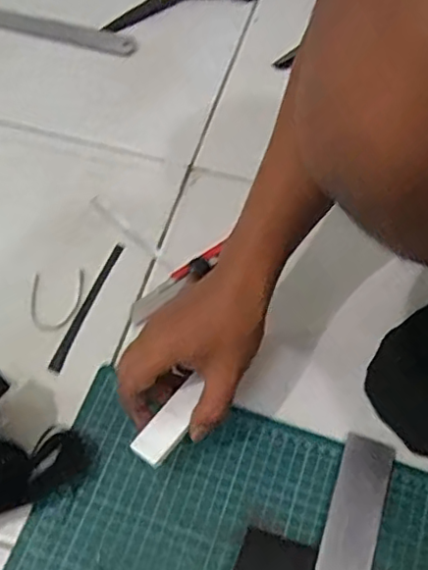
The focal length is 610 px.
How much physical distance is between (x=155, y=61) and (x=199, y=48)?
0.178ft

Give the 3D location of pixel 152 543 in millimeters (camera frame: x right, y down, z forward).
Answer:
(-46, 195, 455)

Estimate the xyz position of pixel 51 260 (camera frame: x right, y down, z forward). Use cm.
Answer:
(-15.5, -2.3, 58.5)

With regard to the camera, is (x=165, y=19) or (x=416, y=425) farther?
(x=165, y=19)

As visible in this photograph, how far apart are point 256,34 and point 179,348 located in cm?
47.6

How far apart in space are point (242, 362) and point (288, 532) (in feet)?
0.460

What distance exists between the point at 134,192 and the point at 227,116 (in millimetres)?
144

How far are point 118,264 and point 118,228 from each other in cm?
4.3

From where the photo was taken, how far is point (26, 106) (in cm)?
68.5

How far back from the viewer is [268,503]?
18.62 inches

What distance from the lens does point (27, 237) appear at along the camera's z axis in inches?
23.75

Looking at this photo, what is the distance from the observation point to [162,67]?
0.717m

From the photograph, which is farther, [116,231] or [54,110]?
[54,110]

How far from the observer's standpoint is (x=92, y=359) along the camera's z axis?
0.531 metres

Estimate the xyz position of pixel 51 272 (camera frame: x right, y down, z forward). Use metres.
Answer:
(-0.153, -0.012, 0.575)

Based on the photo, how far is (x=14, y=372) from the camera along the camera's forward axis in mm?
515

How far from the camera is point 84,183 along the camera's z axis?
63.9 centimetres

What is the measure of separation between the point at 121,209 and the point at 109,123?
0.118 meters

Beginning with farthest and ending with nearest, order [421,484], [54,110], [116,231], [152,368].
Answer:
[54,110]
[116,231]
[421,484]
[152,368]

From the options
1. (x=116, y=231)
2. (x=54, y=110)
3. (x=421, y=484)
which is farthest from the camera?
(x=54, y=110)

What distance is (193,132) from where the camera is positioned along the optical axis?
678 mm

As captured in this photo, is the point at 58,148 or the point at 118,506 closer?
the point at 118,506

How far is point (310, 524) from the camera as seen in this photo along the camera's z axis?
466 mm
